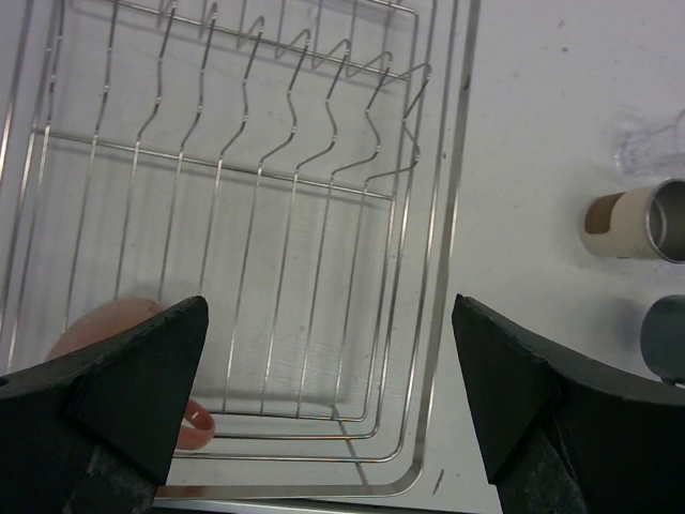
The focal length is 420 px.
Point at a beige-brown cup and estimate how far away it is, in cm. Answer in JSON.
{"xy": [638, 224], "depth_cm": 37.4}
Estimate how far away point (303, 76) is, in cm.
37.1
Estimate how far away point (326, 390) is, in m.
0.373
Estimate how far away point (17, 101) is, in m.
0.314
